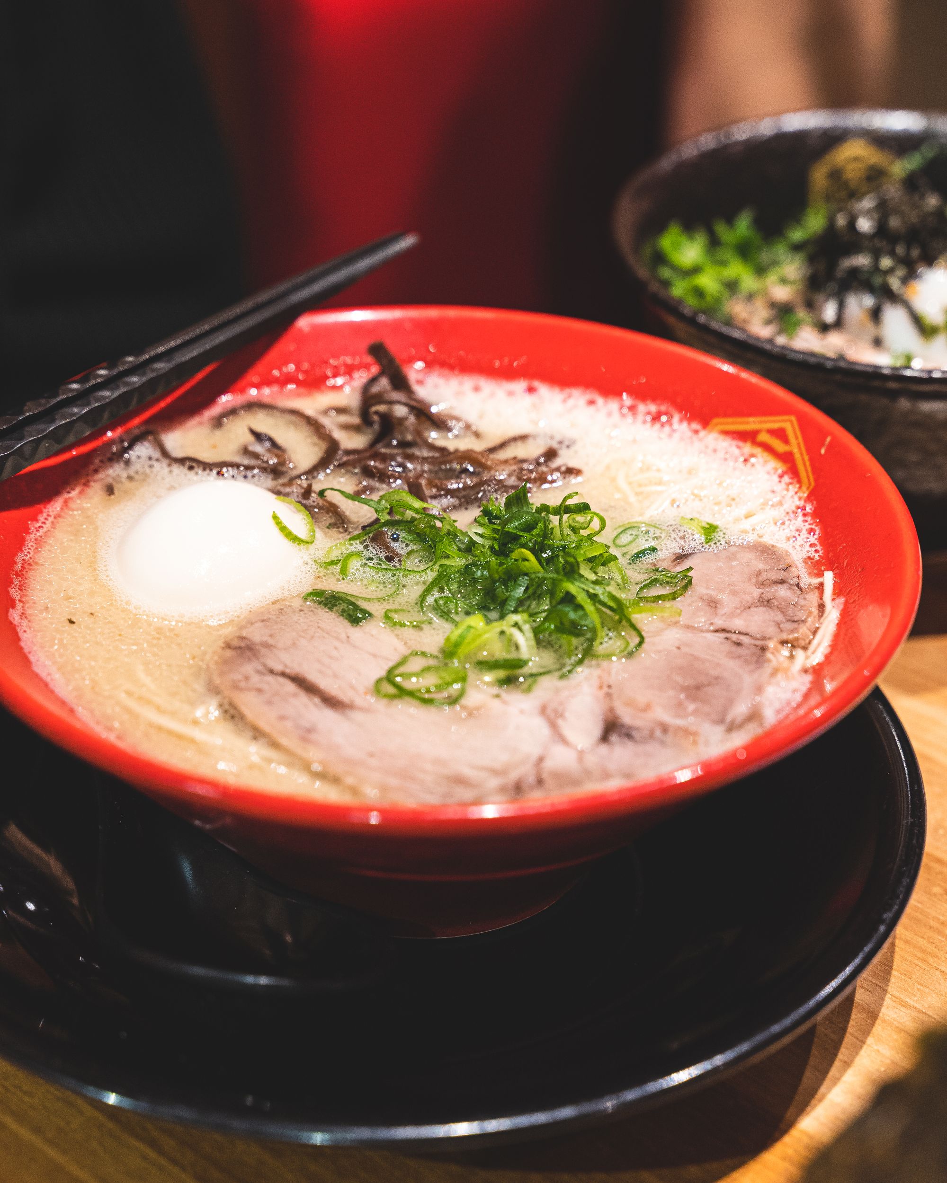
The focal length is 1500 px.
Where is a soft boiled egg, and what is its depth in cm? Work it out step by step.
Pixel: (211, 551)
Edges: (111, 568), (310, 535)
Span in pixels = sqrt((310 - 111)^2 + (568 - 535)^2) = 202 px
True span ≈ 4.8 cm
Distance from the camera = focal length * true span / span in pixels = 1500 * 4.8 / 202 = 35.6 cm
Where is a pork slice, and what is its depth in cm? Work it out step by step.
Pixel: (367, 729)
Edges: (220, 648), (531, 776)
Span in pixels = sqrt((531 - 220)^2 + (776 - 648)^2) = 336 px
True span ≈ 6.8 cm
Distance from the camera = focal length * true span / span in pixels = 1500 * 6.8 / 336 = 30.4 cm
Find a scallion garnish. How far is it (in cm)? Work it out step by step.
Pixel: (510, 588)
Edges: (311, 592), (688, 585)
Span in pixels = sqrt((688 - 311)^2 + (592 - 585)^2) = 377 px
True span ≈ 8.5 cm
Distance from the camera = focal length * true span / span in pixels = 1500 * 8.5 / 377 = 33.8 cm
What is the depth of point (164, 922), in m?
0.315
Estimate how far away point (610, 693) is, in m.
0.310
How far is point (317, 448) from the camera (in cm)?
41.5
